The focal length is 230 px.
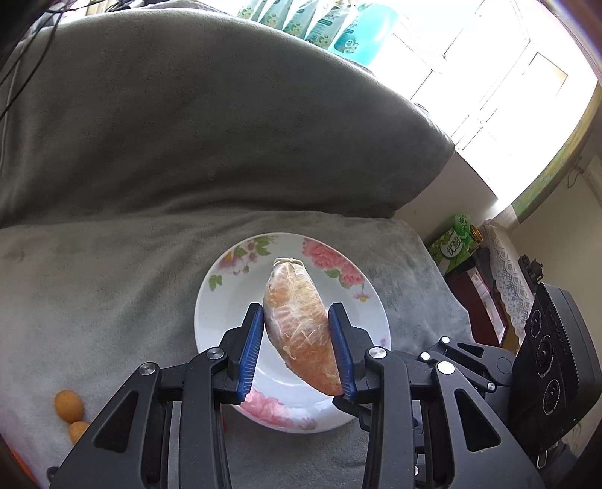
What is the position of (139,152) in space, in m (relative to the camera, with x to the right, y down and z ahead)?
(-0.146, -0.090, 0.165)

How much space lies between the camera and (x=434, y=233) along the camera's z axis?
656 mm

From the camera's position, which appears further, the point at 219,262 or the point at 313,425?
the point at 219,262

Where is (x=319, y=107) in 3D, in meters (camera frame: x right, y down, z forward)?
(0.023, -0.142, 0.199)

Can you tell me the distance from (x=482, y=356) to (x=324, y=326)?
0.450 feet

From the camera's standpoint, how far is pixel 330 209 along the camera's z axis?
1.114ft

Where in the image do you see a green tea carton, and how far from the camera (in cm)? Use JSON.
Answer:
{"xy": [453, 242], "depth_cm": 61.4}

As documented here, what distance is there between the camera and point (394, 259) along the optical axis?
1.091 feet

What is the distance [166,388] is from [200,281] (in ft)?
0.439

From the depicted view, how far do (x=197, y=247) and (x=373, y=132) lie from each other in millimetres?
239

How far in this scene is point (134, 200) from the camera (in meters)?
0.201

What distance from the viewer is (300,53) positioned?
0.146 metres

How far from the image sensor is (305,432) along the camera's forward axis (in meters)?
0.122

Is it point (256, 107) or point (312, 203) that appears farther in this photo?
point (312, 203)

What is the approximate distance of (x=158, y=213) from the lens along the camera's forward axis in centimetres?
21.5

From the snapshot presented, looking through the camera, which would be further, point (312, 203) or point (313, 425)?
point (312, 203)

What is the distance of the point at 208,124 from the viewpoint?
0.579 feet

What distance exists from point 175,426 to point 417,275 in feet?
1.221
